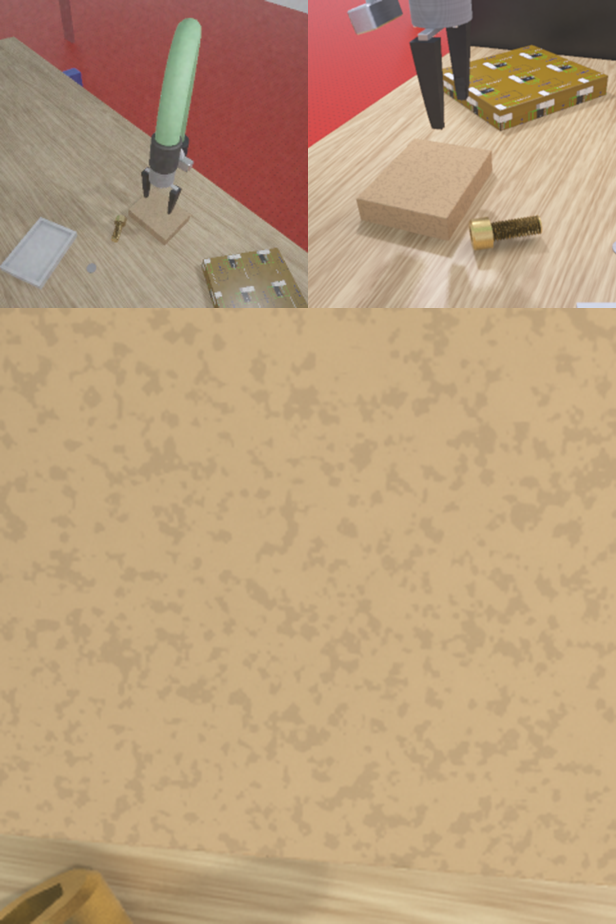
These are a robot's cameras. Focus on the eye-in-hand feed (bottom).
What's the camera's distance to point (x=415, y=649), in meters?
0.168 m
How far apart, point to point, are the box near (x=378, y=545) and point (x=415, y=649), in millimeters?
19 mm
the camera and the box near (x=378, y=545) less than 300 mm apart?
yes
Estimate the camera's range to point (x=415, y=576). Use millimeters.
164 mm
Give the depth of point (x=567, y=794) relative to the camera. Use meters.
0.170 m
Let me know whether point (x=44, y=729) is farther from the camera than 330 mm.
no
